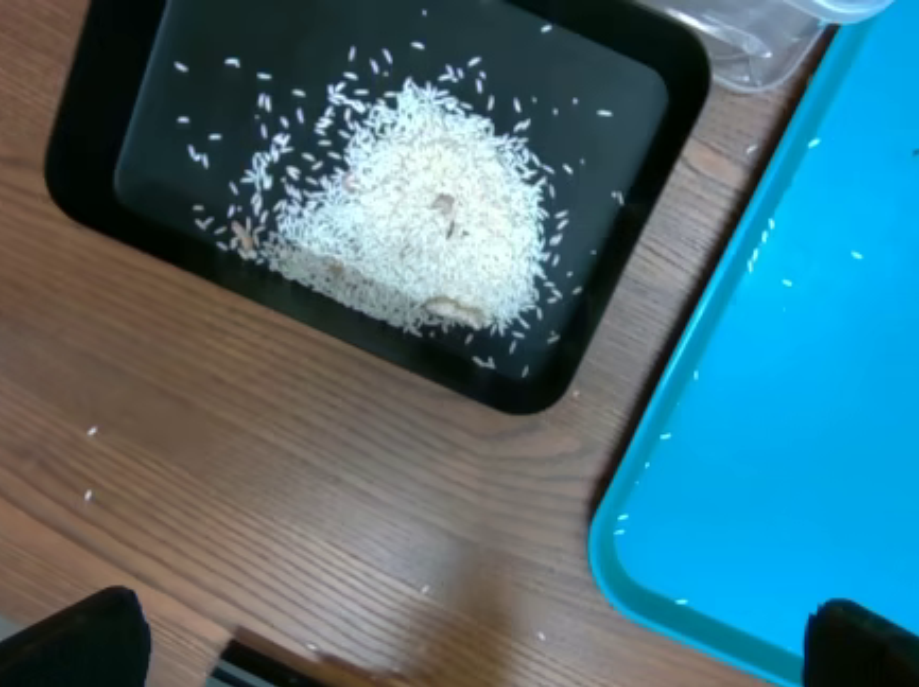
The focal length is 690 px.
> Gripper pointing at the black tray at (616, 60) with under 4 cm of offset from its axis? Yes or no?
No.
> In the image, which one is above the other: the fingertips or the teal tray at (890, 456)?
The teal tray at (890, 456) appears above the fingertips in the image.
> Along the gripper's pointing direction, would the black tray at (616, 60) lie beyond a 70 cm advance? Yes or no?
No.
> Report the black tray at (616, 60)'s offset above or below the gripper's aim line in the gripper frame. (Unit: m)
The up/down offset of the black tray at (616, 60) from the tool axis, in the gripper frame, is 0.067 m up.
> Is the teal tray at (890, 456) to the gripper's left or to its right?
To bring the tool in line with the teal tray at (890, 456), nudge it right.
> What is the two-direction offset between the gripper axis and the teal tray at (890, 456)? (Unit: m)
The sideways and vertical offset from the gripper's axis to the teal tray at (890, 456) is 0.211 m right and 0.117 m down.
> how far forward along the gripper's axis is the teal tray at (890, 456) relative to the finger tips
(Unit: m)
Moving straight along its axis, the tool tip reaches the level of the teal tray at (890, 456) after 0.230 m.
